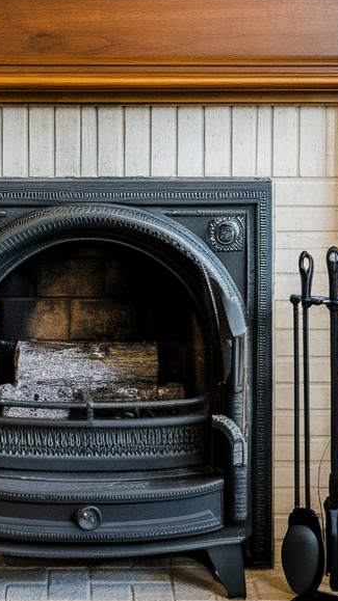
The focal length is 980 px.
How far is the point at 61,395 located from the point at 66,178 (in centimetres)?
50

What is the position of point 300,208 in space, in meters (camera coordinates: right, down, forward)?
(0.29, -0.21, 2.21)

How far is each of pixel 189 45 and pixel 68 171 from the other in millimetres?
385

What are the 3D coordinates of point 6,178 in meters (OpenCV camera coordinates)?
(-0.36, -0.27, 2.13)

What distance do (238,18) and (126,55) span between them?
0.84 feet

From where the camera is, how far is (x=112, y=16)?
2057 mm

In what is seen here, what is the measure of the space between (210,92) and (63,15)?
0.36 m

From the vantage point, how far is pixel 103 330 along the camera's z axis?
234cm

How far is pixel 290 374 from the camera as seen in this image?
2.28 m

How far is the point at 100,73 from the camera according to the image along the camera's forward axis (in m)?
2.06

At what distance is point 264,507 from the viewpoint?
230cm

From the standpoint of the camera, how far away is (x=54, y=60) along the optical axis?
204cm

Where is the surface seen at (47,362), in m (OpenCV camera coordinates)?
(-0.28, 0.14, 2.26)

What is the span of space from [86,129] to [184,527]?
34.4 inches

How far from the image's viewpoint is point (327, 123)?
2.17 m

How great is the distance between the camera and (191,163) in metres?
2.17

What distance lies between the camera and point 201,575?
2.33 m

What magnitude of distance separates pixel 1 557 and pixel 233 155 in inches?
42.9
